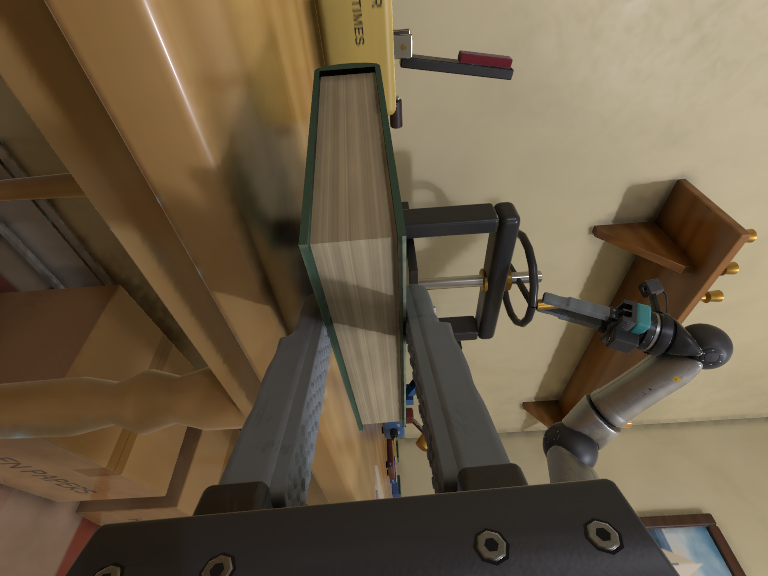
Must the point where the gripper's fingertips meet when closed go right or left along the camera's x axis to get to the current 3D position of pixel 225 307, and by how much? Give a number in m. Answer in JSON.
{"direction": "left", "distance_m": 0.065}

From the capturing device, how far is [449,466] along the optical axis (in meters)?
0.075

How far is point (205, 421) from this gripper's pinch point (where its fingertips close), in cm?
25.5

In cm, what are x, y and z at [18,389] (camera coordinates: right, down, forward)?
(-34.5, 9.6, 35.4)

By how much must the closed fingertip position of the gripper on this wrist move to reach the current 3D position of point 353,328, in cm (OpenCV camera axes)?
(-0.5, 0.8, -2.2)

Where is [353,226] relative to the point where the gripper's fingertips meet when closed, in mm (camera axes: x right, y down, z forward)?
(-2, -26, -56)

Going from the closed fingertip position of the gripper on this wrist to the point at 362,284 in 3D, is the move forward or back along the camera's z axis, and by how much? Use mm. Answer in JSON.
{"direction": "back", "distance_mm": 43}

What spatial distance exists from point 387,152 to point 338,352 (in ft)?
0.262

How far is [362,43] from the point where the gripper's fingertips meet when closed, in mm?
276

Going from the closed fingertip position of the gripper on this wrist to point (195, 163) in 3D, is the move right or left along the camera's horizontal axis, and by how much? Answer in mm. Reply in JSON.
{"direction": "left", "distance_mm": 54}

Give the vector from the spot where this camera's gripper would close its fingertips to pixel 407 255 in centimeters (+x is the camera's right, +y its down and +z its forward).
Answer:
(4.3, -5.8, 40.8)

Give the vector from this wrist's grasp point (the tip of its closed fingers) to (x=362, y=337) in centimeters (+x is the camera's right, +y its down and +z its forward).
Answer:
(-0.1, 1.2, -1.6)

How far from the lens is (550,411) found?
146.3cm

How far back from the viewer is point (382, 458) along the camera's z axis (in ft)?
3.027

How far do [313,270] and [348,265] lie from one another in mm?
11

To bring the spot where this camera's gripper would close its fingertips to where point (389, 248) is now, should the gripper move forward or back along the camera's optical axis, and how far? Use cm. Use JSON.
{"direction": "back", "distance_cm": 5.6}

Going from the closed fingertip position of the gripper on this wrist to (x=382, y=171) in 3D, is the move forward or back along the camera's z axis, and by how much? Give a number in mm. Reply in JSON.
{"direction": "back", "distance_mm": 41}

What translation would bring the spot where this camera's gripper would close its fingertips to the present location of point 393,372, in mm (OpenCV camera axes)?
(12, 33, 12)

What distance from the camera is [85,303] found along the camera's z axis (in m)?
0.775

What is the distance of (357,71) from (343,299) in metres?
0.116
